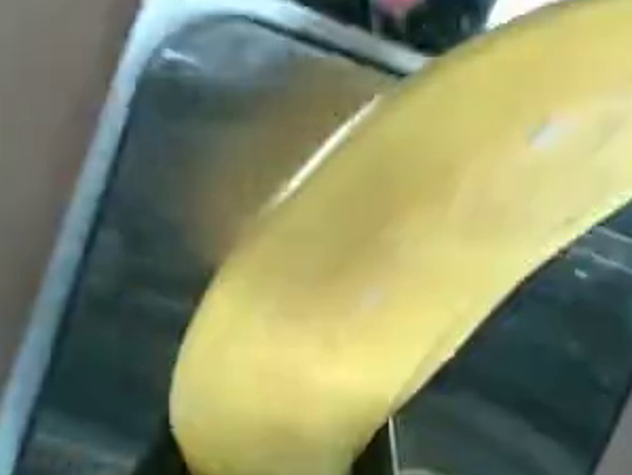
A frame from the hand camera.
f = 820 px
The surface at (385, 9) appears at a camera distance of 19.4 cm.
The banana at (438, 222) appears at a camera distance of 11.8 cm.
The scale at (100, 359) appears at a camera distance of 21.2 cm.
The surface at (70, 383) appears at a camera distance of 21.3 cm.
The surface at (119, 188) appears at a camera distance of 20.0 cm.
The surface at (229, 26) appears at a camera distance of 19.1 cm.
